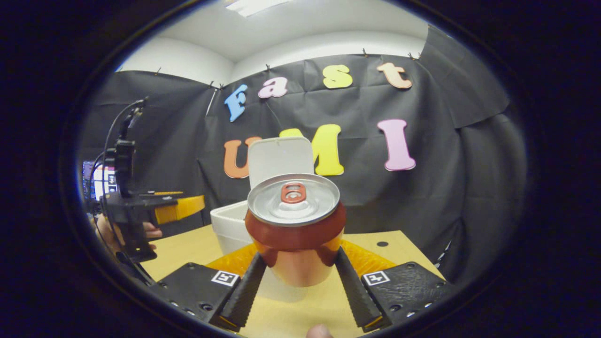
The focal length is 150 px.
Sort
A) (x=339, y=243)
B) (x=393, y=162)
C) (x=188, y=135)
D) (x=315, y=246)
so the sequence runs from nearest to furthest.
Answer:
1. (x=315, y=246)
2. (x=339, y=243)
3. (x=393, y=162)
4. (x=188, y=135)

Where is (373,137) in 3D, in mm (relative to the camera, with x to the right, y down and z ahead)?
(356, -208, 673)

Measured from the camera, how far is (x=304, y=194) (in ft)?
0.307

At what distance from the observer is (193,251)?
16.79 inches

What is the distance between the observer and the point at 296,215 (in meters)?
0.080

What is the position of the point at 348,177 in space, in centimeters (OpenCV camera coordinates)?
(22.7, 2.2, 71.5)

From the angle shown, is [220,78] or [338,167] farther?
[220,78]

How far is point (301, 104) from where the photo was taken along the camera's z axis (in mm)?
829

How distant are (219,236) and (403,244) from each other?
2.194 ft

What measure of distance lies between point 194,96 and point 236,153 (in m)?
0.835

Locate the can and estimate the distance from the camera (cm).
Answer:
[295, 230], 7.6 cm

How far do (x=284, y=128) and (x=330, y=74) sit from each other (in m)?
0.530

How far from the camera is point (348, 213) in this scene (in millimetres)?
701

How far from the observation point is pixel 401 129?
0.596 metres

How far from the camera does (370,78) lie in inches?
26.29

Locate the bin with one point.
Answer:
(230, 227)

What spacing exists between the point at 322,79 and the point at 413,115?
61.0 cm

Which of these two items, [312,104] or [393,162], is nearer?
[393,162]

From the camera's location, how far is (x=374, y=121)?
673mm
